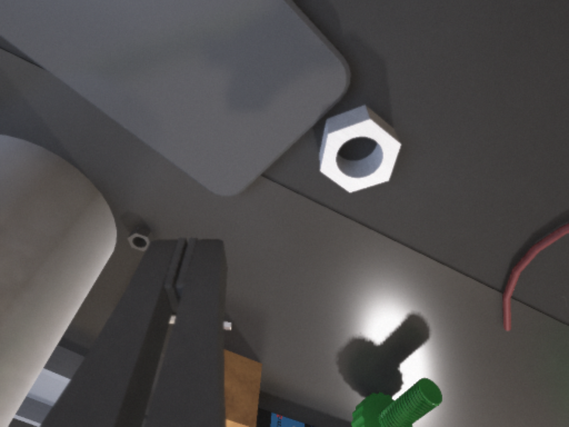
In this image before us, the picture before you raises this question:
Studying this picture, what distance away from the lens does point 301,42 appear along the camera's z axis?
0.12 metres

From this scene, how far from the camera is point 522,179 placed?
0.508 feet

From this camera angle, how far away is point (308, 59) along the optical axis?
0.12 meters

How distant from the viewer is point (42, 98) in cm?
14.3

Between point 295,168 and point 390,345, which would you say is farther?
point 390,345

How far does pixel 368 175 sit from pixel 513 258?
9.3cm

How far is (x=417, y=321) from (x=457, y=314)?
0.02 m

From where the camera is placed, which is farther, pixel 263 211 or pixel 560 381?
pixel 560 381

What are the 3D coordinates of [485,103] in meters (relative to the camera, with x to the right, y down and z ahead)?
(0.072, -0.039, 0.137)

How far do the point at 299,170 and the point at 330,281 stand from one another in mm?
66

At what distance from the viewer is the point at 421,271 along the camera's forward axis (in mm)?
187

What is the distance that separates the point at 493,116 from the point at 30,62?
167 mm

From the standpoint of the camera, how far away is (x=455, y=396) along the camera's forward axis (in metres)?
0.25

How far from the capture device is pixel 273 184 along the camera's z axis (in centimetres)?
16.0

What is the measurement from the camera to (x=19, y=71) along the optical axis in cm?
13.7

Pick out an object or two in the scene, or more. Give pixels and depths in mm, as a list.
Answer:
- bolt (400, 408): 223 mm
- nut (367, 166): 147 mm

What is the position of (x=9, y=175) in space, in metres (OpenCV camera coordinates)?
(-0.099, -0.014, 0.137)
